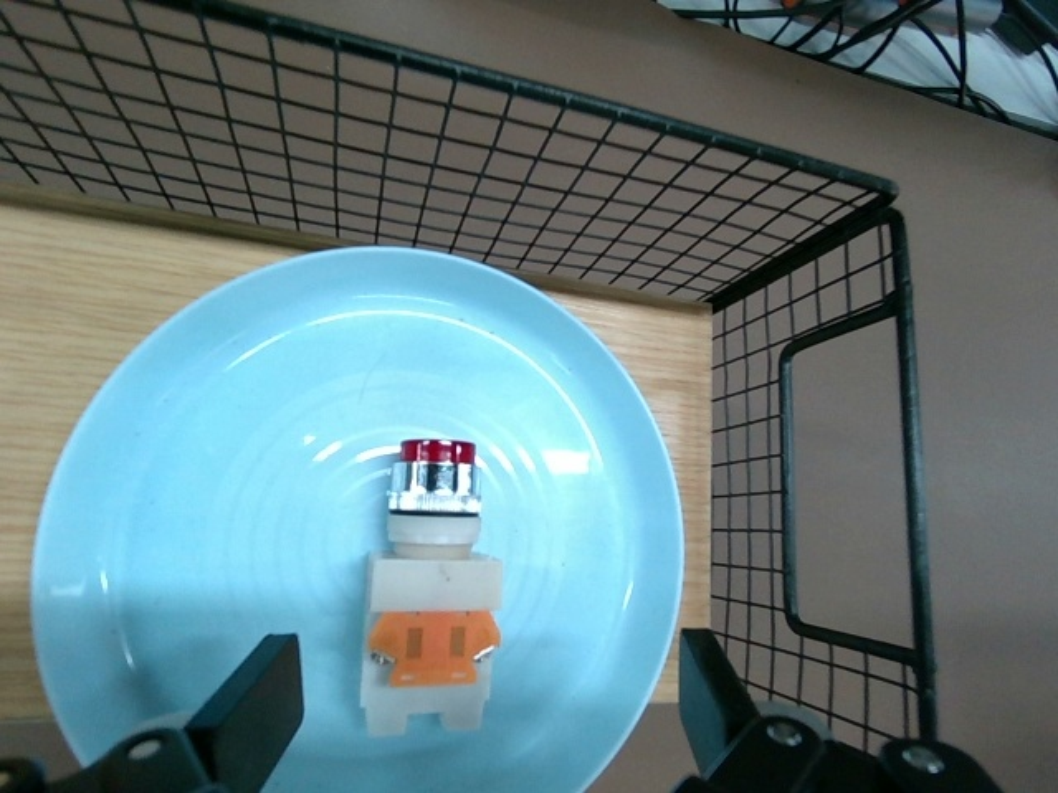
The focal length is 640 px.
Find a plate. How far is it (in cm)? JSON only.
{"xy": [182, 496], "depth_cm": 19.0}
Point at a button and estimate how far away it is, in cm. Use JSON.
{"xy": [433, 595], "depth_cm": 19.4}
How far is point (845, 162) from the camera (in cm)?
52.6
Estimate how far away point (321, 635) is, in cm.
20.0
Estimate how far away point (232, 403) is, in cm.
19.9
